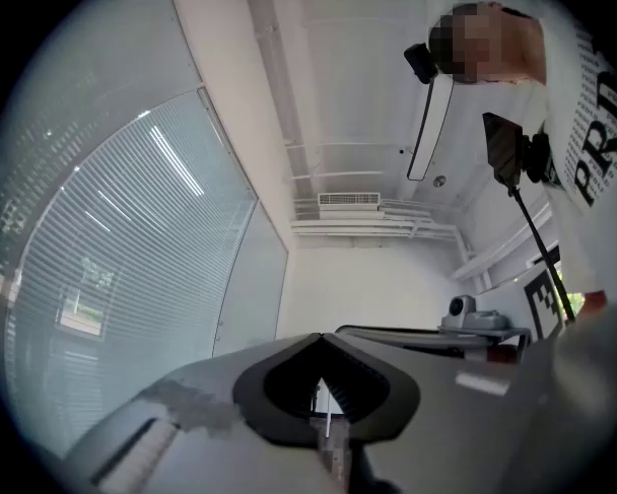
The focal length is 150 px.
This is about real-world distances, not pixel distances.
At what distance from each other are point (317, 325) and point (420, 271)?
2.015 m

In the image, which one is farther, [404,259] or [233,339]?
[404,259]

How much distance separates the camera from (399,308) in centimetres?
207.0

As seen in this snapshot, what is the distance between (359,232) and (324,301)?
118.8 centimetres

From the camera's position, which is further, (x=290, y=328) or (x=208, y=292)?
(x=290, y=328)

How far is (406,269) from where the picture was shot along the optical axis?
2347 mm

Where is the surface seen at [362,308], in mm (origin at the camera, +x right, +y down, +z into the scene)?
(811, 931, 2111)

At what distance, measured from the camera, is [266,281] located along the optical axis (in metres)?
1.521

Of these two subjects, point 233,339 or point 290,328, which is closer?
point 233,339

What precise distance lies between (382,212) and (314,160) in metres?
1.271

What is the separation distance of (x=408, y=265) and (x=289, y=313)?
7.064 ft

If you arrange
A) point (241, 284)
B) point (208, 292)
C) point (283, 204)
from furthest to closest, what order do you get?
1. point (283, 204)
2. point (241, 284)
3. point (208, 292)

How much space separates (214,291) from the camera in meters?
0.835

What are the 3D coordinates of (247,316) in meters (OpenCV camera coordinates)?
(-0.525, 0.590, 1.183)

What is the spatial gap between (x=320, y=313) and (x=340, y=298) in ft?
1.240

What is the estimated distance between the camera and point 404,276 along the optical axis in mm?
2295

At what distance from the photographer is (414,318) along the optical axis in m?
1.979

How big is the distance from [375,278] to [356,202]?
124.5cm

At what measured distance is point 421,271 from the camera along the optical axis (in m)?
2.311

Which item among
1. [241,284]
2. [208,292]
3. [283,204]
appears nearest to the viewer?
[208,292]

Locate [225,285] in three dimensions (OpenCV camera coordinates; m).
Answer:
(-0.557, 0.255, 0.947)

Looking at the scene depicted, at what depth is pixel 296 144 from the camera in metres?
1.533

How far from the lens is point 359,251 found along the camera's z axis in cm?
251.4
